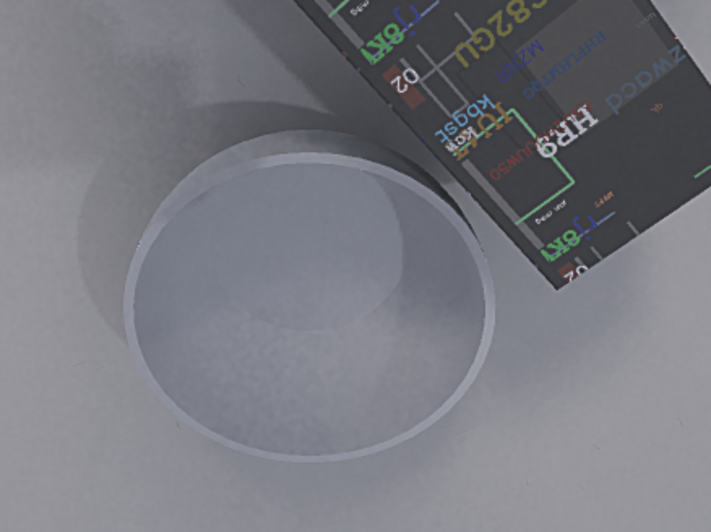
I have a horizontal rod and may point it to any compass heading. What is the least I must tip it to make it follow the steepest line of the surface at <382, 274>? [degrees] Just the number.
0
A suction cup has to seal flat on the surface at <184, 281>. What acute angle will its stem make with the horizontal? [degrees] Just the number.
36
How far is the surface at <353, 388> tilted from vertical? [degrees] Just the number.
23
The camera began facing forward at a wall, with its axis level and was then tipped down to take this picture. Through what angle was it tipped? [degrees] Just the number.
59
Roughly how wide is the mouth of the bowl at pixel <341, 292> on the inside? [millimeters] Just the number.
111
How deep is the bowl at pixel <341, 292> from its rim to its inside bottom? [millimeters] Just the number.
48
